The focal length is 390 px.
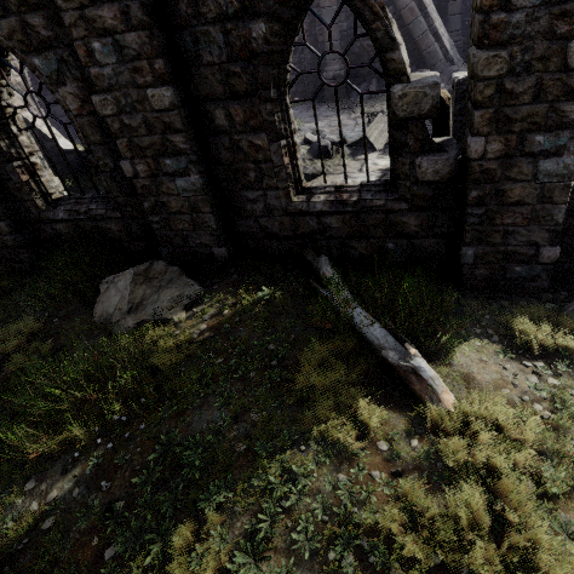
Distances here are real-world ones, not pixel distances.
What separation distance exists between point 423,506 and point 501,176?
13.6ft

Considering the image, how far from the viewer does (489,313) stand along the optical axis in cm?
556

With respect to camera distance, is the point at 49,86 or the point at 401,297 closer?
the point at 401,297

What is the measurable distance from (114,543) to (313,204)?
500 centimetres

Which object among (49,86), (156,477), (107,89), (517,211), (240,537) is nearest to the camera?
(240,537)

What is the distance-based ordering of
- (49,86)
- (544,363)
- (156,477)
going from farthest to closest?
(49,86) > (544,363) > (156,477)

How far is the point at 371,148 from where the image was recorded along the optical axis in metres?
11.4

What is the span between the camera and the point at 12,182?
26.3 ft

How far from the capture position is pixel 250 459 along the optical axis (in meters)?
4.04

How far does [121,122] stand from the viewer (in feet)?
20.1

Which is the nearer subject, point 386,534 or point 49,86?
point 386,534

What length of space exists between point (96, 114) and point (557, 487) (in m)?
7.91

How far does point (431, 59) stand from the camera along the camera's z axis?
51.9ft

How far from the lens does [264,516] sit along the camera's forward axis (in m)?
3.50

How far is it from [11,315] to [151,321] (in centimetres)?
329

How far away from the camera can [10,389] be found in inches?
232

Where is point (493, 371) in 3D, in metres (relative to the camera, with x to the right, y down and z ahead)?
(2.59, 1.04, 4.64)

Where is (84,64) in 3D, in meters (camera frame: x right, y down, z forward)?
(-2.85, -3.18, 5.72)

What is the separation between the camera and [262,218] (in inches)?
269

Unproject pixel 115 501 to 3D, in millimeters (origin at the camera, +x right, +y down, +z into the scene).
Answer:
(-1716, 2181, 4204)

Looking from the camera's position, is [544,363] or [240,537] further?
[544,363]

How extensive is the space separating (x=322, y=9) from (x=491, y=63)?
15.0 m

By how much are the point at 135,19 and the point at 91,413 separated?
507 centimetres
